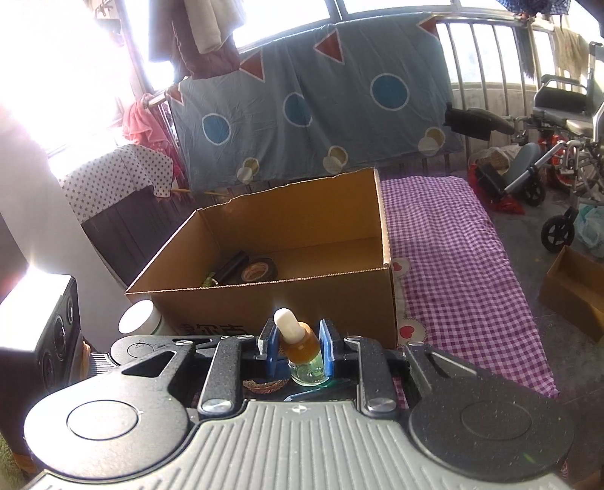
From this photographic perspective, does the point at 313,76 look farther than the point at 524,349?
Yes

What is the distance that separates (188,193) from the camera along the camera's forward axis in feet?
5.93

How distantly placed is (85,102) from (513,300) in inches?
93.53

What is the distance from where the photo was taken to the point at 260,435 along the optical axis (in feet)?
0.16

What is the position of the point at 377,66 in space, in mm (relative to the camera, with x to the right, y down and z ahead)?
(384, -953, 1141)

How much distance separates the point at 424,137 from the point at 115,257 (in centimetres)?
162.0

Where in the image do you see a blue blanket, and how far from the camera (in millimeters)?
(310, 101), 1334 millimeters

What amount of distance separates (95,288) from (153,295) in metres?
0.87

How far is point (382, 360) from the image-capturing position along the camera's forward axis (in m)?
0.08

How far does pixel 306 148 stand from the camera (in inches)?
59.14

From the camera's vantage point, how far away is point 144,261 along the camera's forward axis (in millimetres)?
1200

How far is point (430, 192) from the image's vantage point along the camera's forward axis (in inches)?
18.04

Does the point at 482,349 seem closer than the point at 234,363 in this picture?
No

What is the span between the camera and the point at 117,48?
1.08 metres

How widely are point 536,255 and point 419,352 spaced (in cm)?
109.4

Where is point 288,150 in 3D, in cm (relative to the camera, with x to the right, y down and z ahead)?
(-6.8, -60.7, 153.5)

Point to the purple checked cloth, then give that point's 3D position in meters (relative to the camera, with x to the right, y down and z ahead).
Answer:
(453,256), at (0.197, 0.000, 0.327)

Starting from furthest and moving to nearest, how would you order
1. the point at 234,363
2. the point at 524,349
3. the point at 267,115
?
the point at 267,115
the point at 524,349
the point at 234,363

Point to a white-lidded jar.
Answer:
[139, 317]

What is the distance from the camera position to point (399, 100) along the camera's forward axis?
1219 mm

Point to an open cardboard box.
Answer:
[286,301]
